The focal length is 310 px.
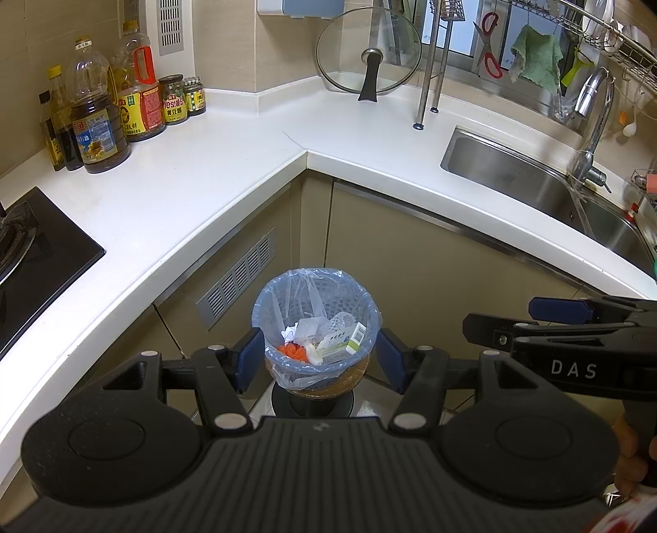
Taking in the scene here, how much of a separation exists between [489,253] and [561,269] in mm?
151

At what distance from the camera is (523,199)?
78.2 centimetres

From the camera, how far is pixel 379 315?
0.59 metres

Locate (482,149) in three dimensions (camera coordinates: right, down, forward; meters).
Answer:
(0.477, -0.327, 0.773)

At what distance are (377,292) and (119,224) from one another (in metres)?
0.56

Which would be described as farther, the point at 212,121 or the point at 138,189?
the point at 212,121

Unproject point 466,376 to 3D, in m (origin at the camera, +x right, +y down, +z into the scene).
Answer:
(0.047, 0.038, 0.087)

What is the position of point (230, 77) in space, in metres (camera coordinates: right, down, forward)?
(-0.229, -0.463, 0.653)

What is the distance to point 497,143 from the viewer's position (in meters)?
0.77

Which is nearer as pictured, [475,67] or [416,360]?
[416,360]

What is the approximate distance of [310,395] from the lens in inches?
26.05

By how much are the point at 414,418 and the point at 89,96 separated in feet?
2.15

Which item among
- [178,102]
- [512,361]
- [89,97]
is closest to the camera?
[512,361]

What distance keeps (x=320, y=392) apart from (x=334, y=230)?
374mm

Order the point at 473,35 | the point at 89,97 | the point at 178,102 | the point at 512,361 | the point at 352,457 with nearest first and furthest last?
the point at 352,457, the point at 512,361, the point at 89,97, the point at 178,102, the point at 473,35

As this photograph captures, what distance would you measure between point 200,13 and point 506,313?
103.1 centimetres

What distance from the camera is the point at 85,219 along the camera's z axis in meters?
0.38

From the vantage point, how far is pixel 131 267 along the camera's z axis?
1.053ft

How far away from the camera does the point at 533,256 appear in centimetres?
45.4

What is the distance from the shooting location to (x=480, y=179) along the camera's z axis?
0.82 metres

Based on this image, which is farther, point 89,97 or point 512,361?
point 89,97

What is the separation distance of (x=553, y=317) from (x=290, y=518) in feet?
0.74

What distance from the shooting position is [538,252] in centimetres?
43.8
